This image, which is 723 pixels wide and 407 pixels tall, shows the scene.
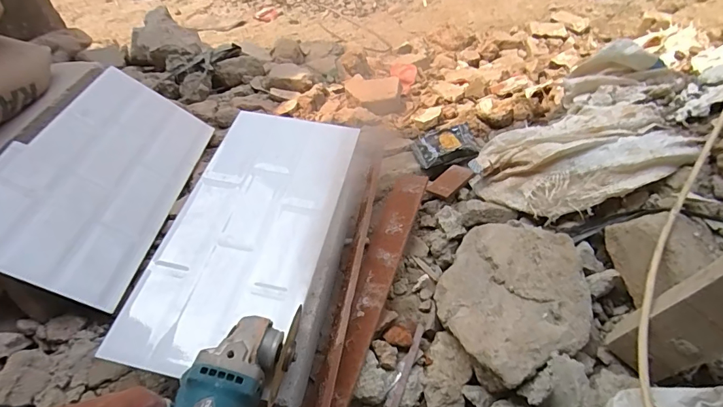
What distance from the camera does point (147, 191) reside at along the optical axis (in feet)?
2.11

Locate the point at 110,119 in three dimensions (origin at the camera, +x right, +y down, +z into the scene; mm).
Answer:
(-398, -133, 660)

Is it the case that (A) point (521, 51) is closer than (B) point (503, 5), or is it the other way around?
(A) point (521, 51)

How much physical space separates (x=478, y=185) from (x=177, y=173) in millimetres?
484

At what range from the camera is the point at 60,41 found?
1060 mm

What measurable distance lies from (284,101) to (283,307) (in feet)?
1.99

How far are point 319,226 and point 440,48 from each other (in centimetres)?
87.0

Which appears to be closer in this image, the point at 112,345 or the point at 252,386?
the point at 252,386

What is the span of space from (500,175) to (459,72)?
1.872ft

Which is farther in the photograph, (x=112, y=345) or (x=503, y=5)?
(x=503, y=5)

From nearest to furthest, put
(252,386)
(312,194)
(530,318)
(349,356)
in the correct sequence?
(252,386), (530,318), (349,356), (312,194)

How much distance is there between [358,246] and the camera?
0.55 metres

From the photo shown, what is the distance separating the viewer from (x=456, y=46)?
1.21m

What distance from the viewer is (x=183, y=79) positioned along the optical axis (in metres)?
0.97

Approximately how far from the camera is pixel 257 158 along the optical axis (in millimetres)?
614

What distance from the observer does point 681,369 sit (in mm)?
394

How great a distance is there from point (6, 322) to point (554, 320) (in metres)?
0.66

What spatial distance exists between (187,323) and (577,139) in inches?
21.21

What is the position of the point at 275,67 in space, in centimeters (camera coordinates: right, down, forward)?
(-22.2, -35.2, 107.6)

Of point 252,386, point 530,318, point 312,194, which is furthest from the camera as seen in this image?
point 312,194

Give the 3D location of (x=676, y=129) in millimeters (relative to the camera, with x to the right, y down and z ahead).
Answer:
(404, -94, 534)

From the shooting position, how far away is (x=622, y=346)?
1.442 feet

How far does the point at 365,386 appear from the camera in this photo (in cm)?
49.3
